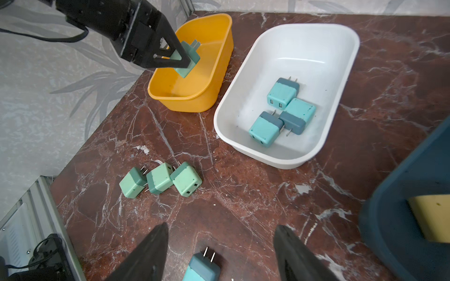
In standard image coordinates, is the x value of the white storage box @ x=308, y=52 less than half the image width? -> no
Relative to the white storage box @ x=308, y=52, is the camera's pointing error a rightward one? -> no
